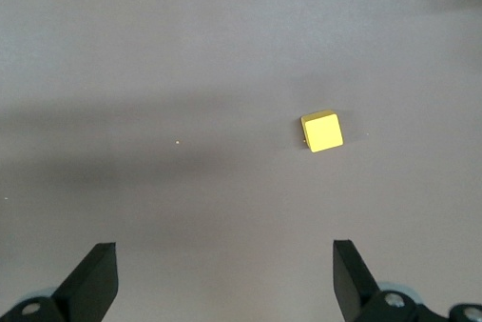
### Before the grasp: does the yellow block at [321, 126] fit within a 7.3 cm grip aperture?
yes

